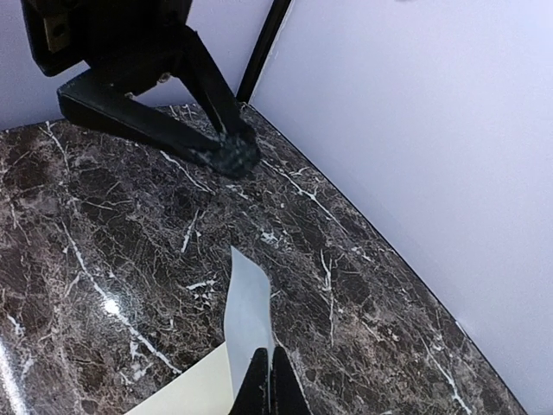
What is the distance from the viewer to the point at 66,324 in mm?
255

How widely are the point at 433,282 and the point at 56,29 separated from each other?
2.216ft

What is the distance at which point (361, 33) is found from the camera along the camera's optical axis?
0.532 m

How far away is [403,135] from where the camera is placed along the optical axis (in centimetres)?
53.5

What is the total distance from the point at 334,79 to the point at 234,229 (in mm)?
411

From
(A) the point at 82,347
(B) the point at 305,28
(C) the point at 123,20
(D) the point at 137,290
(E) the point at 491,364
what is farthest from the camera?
(B) the point at 305,28

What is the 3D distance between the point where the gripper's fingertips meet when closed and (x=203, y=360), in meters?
0.241

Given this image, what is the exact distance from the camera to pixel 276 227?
0.487 meters

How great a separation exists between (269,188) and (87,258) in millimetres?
341

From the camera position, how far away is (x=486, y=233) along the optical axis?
1.481ft

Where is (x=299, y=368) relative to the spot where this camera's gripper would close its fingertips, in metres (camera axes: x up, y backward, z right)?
(-0.146, -0.235, 0.038)

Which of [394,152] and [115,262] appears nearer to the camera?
[115,262]

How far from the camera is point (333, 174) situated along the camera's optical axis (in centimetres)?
67.6

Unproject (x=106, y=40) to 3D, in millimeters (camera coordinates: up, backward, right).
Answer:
(69, -96, -66)

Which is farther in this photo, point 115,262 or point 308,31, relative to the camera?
point 308,31

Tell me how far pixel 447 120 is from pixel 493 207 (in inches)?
7.20

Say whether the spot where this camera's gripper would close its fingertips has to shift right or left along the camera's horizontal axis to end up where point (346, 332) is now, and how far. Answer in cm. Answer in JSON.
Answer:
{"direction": "right", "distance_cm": 11.3}

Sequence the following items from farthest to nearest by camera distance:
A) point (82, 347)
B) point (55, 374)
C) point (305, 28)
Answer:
point (305, 28)
point (82, 347)
point (55, 374)

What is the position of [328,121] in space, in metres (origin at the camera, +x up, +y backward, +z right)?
(0.199, -0.651, 0.139)

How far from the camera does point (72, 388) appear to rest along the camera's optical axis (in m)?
0.213

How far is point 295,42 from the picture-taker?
2.149 ft

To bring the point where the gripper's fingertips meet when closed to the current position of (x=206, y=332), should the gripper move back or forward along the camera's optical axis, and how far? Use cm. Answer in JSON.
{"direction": "forward", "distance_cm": 22.7}

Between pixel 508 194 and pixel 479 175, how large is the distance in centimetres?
6.6

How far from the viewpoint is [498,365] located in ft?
1.480

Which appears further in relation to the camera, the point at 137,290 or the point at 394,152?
the point at 394,152

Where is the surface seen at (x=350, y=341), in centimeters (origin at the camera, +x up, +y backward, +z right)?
(-18.9, -38.3, 11.7)

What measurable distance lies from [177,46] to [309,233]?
0.430 meters
